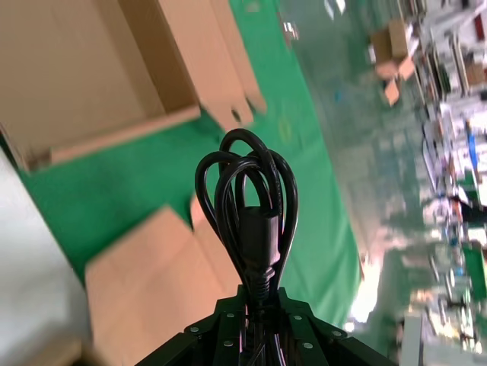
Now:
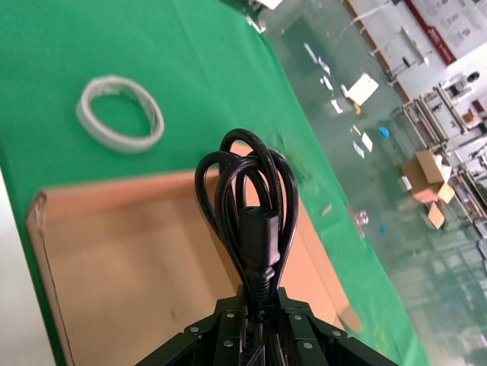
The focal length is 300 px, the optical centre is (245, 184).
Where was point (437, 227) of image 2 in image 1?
[391, 105]
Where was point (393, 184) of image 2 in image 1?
[359, 54]
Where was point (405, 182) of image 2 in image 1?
[371, 53]
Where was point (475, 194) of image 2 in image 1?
[436, 76]
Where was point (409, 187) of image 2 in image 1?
[373, 59]
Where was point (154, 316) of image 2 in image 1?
[35, 16]
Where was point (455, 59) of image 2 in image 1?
out of view
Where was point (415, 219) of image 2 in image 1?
[373, 94]
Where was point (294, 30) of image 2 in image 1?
out of view
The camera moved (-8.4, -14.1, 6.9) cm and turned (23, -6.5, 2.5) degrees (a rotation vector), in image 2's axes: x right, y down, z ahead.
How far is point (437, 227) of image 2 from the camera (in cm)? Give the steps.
In image 1: (391, 105)
Lens distortion: small
With the camera's turn undone = (391, 105) rotated by (-23, 6.5, -2.5) degrees = (430, 219)
Disparity in y = 219 − 227 = -8 px, too small to triangulate
Depth by eye ≈ 416.8 cm
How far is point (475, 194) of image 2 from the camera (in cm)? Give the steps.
In image 1: (436, 76)
Lens distortion: small
With the camera's turn undone = (436, 76) rotated by (-23, 6.5, -2.5) degrees = (470, 189)
Disparity in x = 470 − 475 = -5 px, too small to triangulate
Depth by eye ≈ 569.5 cm
